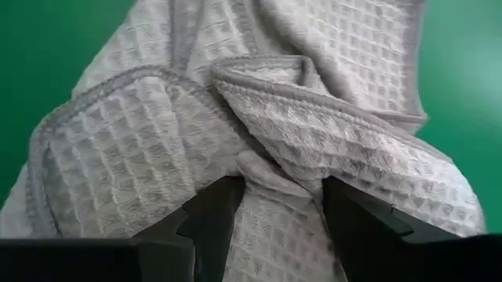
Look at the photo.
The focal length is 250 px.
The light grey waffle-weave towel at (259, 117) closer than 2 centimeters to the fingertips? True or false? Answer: False.
